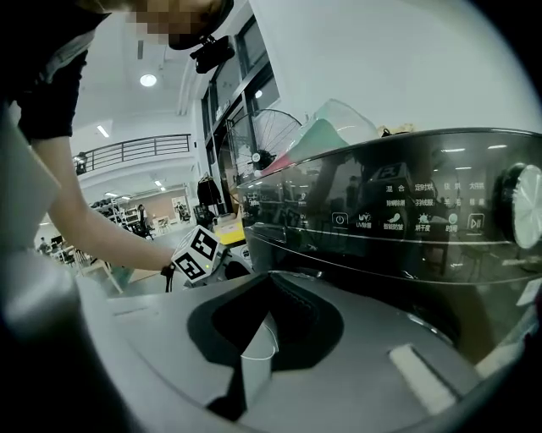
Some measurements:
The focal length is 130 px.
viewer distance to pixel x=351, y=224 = 12.1 centimeters
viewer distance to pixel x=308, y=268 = 18.4 centimeters
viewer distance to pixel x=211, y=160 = 378.7 centimeters
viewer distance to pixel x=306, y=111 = 81.7 centimeters
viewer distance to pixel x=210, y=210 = 390.7 centimeters
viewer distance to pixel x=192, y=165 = 446.4 centimeters
